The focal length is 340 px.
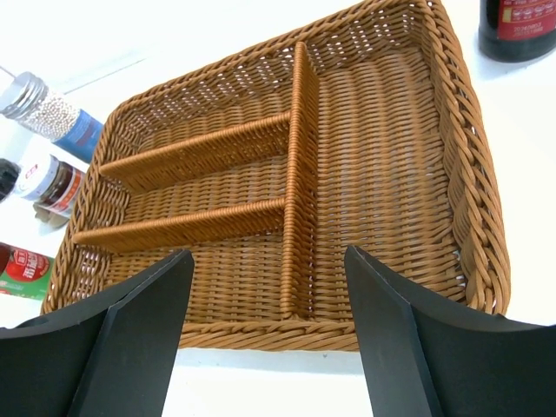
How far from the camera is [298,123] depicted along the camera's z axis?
279 mm

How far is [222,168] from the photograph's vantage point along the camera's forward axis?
37.1 cm

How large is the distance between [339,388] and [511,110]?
25.0 cm

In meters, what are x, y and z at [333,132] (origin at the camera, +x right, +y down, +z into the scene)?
(0.051, -0.075, 0.324)

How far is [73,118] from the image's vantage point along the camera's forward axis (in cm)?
41.3

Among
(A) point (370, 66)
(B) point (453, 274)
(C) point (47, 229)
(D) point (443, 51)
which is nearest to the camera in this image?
(B) point (453, 274)

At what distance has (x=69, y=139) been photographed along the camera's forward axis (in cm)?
41.8

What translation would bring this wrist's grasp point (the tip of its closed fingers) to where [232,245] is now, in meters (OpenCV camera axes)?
(-0.040, 0.013, 0.175)

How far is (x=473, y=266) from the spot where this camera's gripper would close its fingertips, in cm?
12.1

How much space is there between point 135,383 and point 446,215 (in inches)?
8.92

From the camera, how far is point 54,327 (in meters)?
0.067

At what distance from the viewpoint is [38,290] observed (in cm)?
40.8

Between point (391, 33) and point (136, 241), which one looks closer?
point (391, 33)

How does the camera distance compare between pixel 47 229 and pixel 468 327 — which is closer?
pixel 468 327

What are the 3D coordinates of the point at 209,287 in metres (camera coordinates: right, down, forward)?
(-0.065, 0.070, 0.317)

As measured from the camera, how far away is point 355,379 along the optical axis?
237 millimetres

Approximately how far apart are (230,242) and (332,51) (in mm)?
213

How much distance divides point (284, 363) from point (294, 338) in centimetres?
7.1

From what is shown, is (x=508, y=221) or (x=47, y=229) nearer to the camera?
(x=508, y=221)

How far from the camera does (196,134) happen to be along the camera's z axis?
1.391ft

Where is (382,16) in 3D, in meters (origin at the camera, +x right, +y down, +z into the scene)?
(0.093, -0.176, 0.304)

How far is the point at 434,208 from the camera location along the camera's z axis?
0.829 feet

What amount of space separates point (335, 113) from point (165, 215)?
0.219 m

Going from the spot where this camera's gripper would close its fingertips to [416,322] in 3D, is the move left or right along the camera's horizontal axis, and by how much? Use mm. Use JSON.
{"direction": "right", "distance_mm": 35}

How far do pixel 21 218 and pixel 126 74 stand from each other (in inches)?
12.14

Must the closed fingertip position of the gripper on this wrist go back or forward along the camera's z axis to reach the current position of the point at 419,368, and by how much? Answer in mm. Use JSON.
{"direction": "back", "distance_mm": 77}

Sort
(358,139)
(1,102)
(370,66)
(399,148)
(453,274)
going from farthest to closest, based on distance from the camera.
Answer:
(1,102) → (370,66) → (358,139) → (399,148) → (453,274)
